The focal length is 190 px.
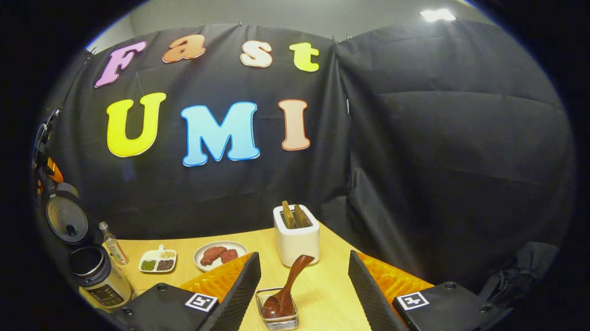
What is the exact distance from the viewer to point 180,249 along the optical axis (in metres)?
0.546

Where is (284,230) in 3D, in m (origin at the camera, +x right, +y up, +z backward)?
(-0.030, -0.204, -0.478)

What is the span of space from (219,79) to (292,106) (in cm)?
42.9

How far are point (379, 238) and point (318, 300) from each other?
56.2 centimetres

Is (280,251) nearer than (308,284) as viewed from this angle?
No

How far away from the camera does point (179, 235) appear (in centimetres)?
67.6

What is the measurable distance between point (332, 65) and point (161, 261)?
154.5 centimetres

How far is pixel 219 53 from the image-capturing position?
72.8 cm

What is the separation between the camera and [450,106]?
1.734 feet

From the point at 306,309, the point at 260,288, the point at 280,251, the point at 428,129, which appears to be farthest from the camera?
the point at 428,129

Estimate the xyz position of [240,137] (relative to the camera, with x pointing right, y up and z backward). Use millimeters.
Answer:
(-255, 150, -825)

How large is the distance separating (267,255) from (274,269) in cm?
8.9

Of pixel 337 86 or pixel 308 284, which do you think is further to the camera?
pixel 337 86

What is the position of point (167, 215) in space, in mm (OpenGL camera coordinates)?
(-593, -242, -656)

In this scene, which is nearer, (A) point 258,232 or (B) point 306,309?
(B) point 306,309

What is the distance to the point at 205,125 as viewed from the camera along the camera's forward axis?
74.1cm

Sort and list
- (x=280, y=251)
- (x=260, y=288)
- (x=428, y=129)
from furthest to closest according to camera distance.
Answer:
(x=428, y=129) → (x=280, y=251) → (x=260, y=288)

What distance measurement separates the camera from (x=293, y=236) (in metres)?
0.470

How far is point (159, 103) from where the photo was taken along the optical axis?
61.4 centimetres

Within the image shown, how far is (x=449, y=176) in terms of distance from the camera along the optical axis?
21.62 inches

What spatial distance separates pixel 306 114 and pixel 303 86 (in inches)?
7.96

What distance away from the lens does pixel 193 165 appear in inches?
28.47

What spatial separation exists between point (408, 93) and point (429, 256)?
0.898 m
